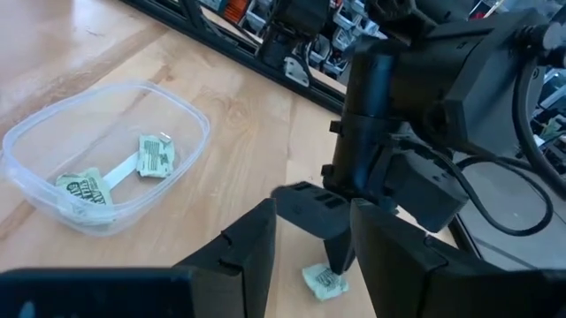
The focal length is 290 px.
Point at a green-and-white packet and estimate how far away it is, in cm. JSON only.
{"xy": [156, 154], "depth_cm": 26.7}
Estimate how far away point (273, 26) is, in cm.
48.3
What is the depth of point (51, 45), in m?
0.308
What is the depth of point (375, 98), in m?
0.215
